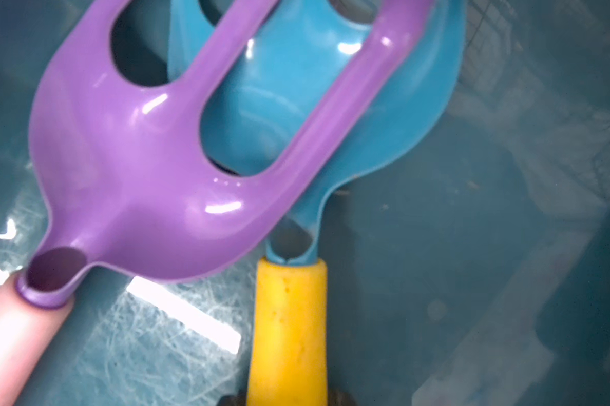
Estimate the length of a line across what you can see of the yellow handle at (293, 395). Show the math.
Actual span ≈ 1.8 cm
Edge pixels: (247, 395), (327, 395)
Apparent span = 327 - 247 = 80 px
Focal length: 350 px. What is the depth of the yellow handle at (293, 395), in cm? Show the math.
Distance from the camera = focal length * actual span / apparent span = 350 * 1.8 / 80 = 7.9 cm
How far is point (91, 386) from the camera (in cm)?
10.4
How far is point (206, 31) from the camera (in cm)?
7.8
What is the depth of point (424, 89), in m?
0.079
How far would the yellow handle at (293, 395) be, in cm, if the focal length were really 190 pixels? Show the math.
Distance from the camera = focal length * actual span / apparent span = 190 * 1.8 / 80 = 4.3 cm
